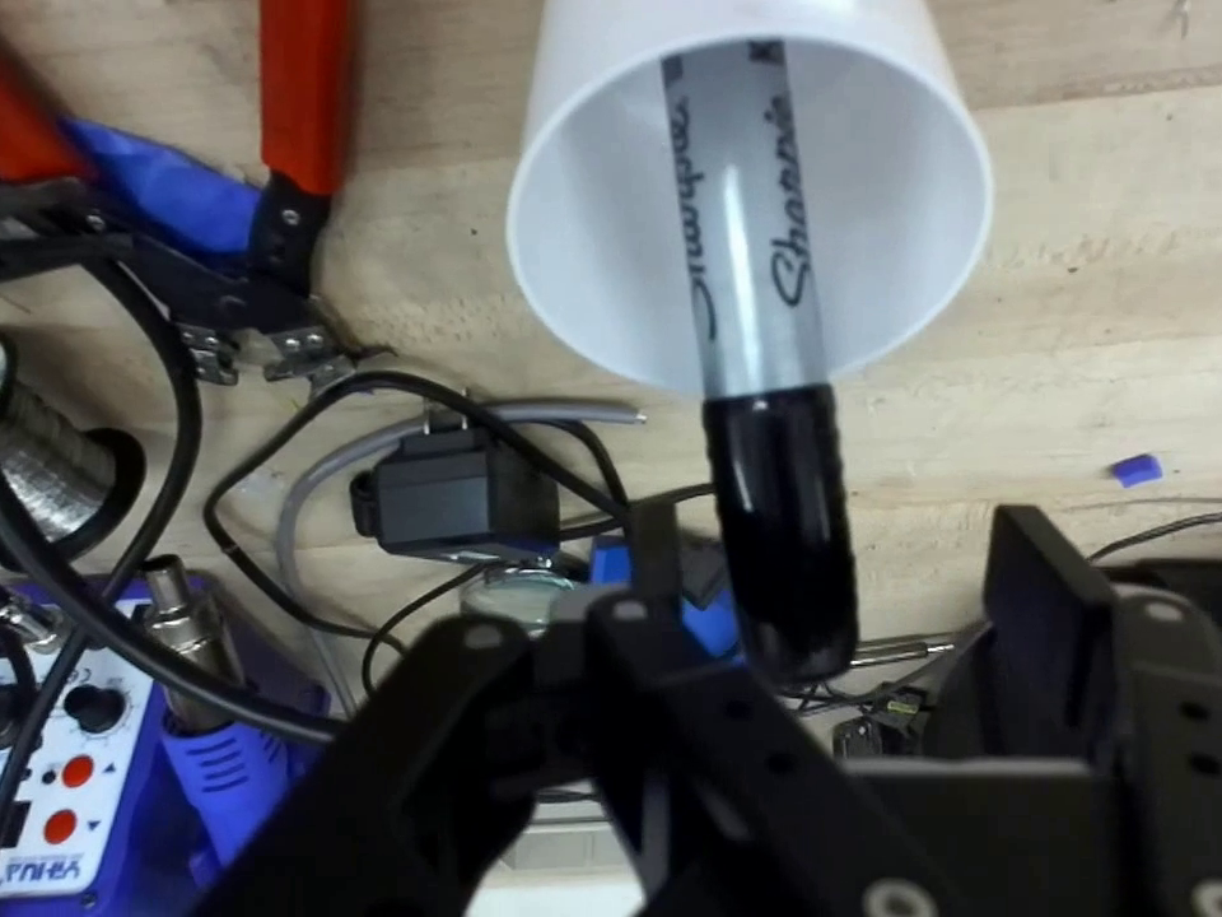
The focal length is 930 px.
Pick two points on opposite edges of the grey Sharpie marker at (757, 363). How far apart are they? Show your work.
True size ≈ 2.0 cm
Edge pixels: (703, 371), (824, 355)
Apparent size = √((824 - 703)² + (371 - 355)²) = 122 px
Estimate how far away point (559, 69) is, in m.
0.12
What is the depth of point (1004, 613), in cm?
16.1
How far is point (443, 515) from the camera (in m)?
0.28
